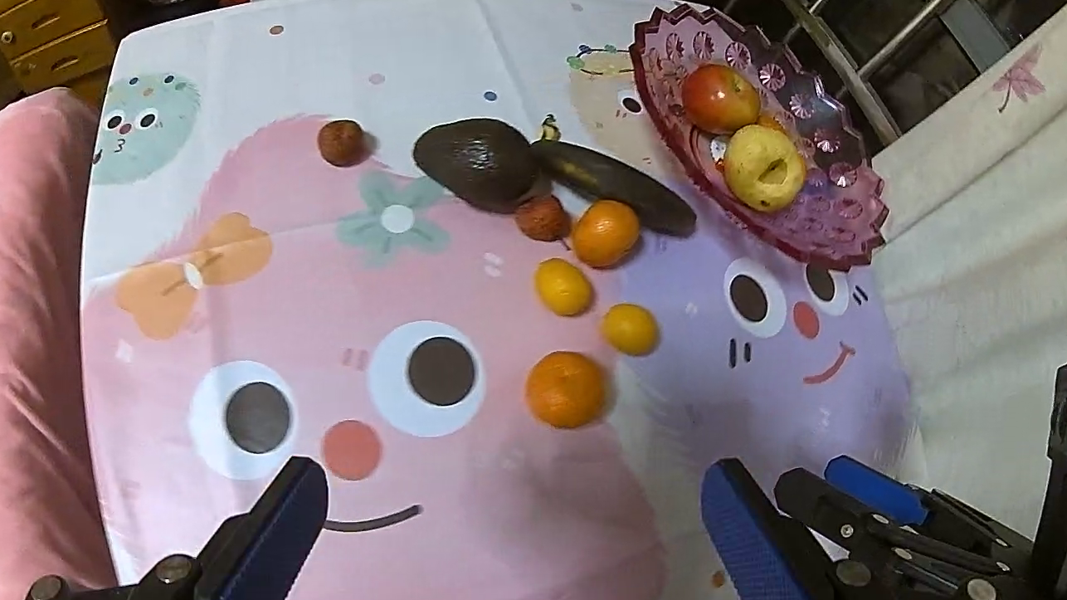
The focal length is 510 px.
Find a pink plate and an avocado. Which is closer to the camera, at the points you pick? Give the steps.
Pink plate: at (831, 222), depth ≈ 38.7 cm
Avocado: at (480, 159), depth ≈ 29.9 cm
Compare the depths: 29.9 < 38.7
Answer: avocado
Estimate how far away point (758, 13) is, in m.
0.578
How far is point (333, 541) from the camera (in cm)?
25.4
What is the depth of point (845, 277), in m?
0.419
